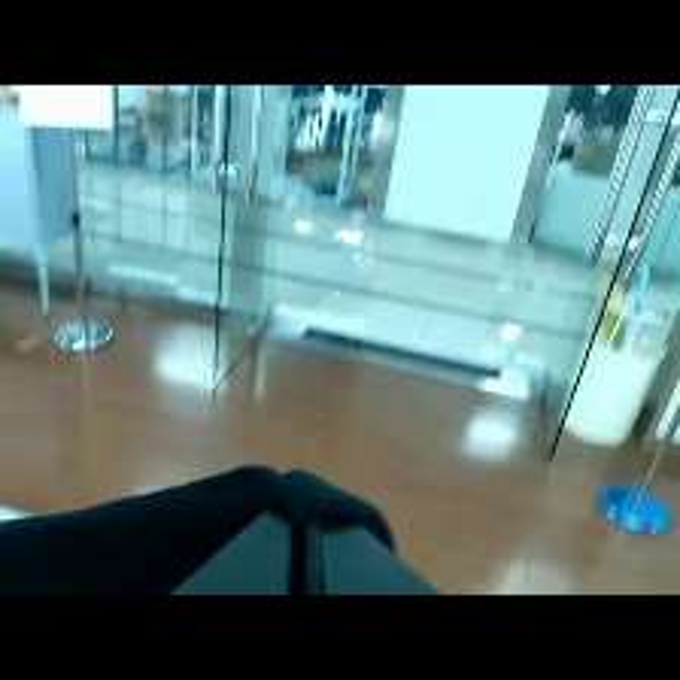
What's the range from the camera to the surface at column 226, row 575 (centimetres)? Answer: Approximately 13.6 centimetres.
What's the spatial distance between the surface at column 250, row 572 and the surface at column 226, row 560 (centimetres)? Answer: Approximately 0.7 centimetres.
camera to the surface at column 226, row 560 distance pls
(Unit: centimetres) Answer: Approximately 14.4 centimetres.
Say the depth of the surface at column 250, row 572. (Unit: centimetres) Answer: Approximately 13.9 centimetres.
